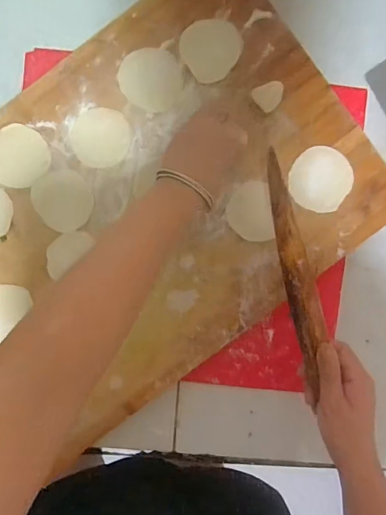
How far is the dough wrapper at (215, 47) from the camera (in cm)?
44.9
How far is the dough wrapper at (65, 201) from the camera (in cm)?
45.6
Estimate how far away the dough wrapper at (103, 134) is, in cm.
45.3
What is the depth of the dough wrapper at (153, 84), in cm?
44.9
